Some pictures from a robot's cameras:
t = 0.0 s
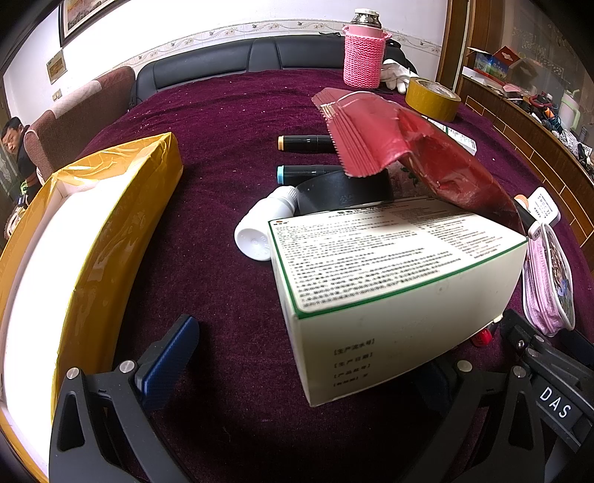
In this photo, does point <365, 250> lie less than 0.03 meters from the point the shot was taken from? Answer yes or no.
No.
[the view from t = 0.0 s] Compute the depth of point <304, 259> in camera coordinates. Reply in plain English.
It's about 0.063 meters away.
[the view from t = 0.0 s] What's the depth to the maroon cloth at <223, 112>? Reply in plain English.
It's 0.265 meters away.
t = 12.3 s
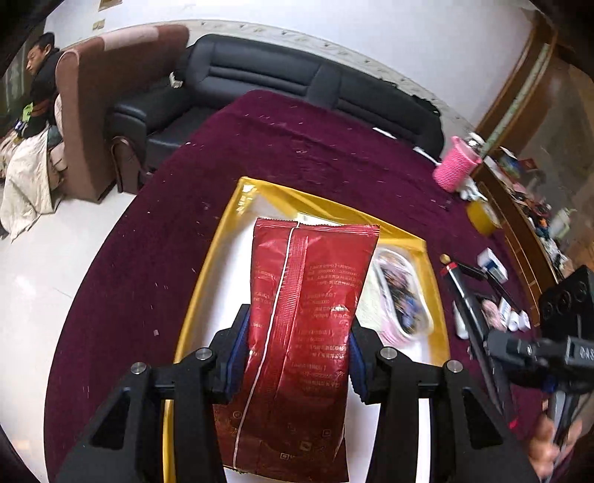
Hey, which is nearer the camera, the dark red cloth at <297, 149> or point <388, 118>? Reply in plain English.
The dark red cloth at <297, 149> is closest.
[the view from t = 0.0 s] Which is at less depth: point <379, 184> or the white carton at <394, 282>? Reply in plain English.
The white carton at <394, 282>, by the look of it.
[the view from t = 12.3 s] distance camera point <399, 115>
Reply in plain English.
I'd estimate 1.197 meters.
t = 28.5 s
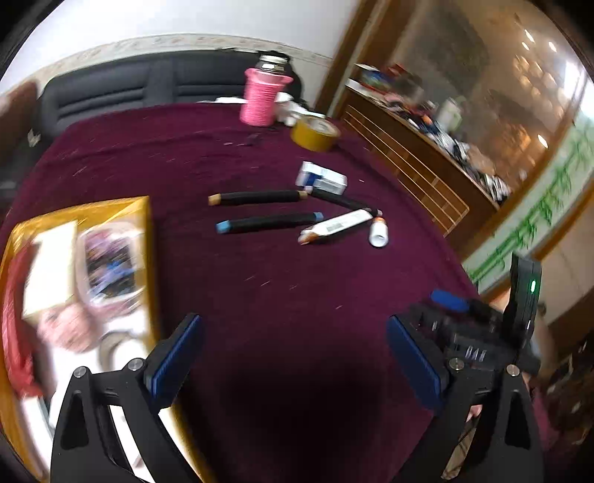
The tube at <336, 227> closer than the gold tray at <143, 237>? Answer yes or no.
No.
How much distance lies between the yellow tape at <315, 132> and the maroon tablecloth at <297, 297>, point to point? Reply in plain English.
Approximately 0.388 meters.
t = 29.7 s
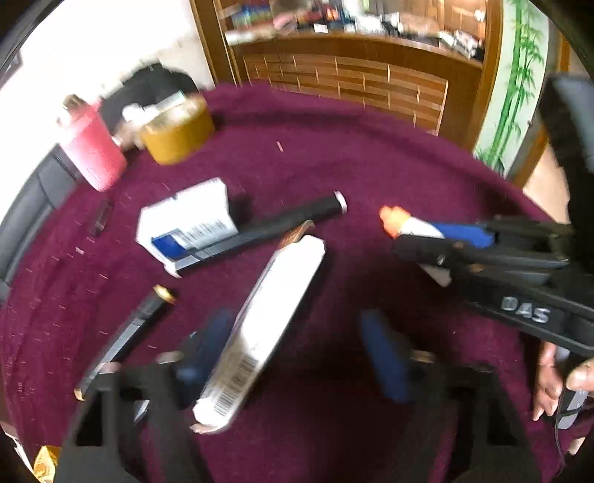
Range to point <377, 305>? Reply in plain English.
It's roughly 0.133 meters from the lens.
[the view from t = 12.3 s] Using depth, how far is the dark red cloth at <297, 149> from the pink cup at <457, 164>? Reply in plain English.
Estimated: 0.412 meters.
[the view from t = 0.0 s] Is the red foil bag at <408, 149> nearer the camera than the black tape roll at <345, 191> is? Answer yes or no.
Yes.
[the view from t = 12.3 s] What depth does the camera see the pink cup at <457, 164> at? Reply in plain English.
Around 0.440 meters.
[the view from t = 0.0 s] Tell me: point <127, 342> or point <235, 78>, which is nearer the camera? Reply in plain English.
Point <127, 342> is nearer the lens.
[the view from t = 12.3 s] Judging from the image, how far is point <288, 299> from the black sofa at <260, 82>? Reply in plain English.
Around 1.395 meters, point to point.
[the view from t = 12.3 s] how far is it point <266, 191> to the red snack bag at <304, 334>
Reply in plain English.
They're about 0.153 meters apart.
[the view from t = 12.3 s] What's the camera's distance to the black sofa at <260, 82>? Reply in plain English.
1.056 meters, roughly.
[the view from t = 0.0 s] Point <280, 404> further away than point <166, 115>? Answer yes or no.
No.
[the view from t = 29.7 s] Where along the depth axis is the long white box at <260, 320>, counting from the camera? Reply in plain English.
Looks like 0.112 meters.
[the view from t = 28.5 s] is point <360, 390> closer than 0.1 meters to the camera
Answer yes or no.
No.
